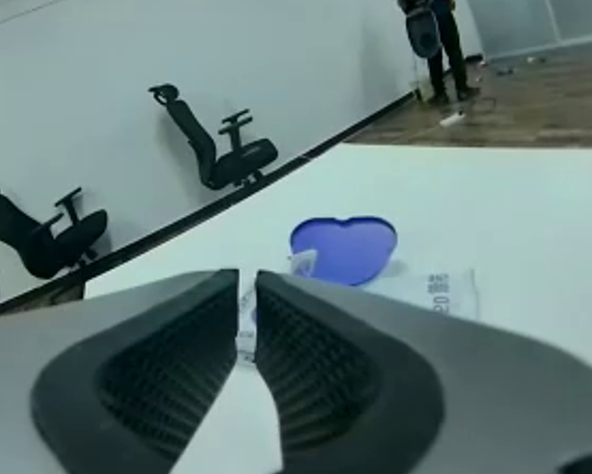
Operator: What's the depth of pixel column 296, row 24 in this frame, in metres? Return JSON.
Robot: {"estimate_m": 2.509}
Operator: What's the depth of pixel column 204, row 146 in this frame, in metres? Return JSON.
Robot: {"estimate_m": 2.105}
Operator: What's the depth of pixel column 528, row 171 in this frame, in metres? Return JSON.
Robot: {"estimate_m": 0.350}
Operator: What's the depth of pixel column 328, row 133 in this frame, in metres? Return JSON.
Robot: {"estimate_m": 2.989}
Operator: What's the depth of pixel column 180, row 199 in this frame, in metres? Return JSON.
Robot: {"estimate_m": 2.484}
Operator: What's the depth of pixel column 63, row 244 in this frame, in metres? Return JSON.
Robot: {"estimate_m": 1.734}
